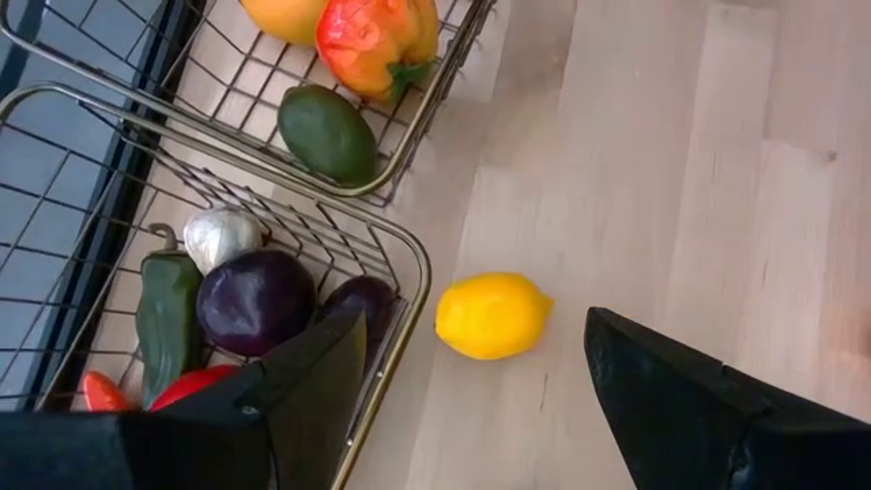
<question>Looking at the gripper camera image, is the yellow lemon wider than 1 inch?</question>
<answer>Yes.</answer>
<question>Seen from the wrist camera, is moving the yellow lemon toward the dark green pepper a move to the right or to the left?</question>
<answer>Left.</answer>
